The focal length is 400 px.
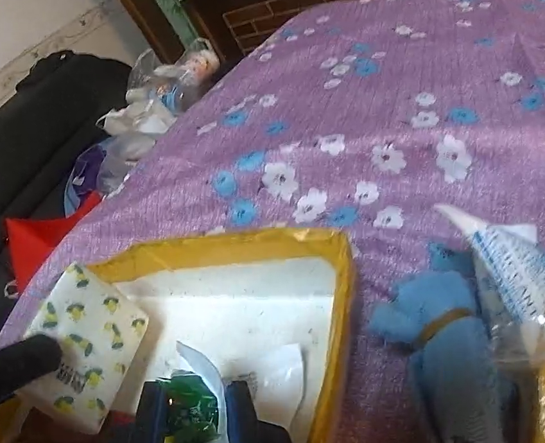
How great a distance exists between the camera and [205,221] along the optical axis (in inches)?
11.13

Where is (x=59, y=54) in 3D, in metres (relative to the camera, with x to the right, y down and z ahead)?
(-0.756, -0.671, 1.247)

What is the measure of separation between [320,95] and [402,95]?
8.7 cm

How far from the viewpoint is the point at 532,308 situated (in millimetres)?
118

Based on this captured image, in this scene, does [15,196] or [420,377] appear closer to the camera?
[420,377]

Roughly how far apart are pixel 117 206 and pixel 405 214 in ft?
0.768

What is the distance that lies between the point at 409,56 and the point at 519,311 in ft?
1.141

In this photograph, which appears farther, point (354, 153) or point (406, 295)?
point (354, 153)

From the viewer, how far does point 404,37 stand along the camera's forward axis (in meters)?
0.433

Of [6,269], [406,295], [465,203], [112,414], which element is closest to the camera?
[406,295]

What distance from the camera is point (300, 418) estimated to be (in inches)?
5.94

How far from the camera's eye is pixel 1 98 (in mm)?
1147

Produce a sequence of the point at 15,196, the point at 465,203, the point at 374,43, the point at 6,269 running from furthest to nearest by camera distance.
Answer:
1. the point at 15,196
2. the point at 6,269
3. the point at 374,43
4. the point at 465,203

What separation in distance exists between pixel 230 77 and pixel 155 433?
483 mm

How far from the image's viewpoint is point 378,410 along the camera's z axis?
0.484 ft

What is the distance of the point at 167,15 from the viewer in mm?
1502

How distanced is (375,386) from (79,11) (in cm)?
183.1

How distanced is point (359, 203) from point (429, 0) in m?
0.468

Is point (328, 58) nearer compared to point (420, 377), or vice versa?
point (420, 377)

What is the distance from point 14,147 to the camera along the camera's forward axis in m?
1.007

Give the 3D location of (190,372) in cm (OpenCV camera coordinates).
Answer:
(-3.2, 6.0, 14.5)

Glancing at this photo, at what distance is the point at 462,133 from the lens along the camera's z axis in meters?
0.219

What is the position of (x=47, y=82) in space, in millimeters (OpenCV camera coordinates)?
(-731, -511, 1135)
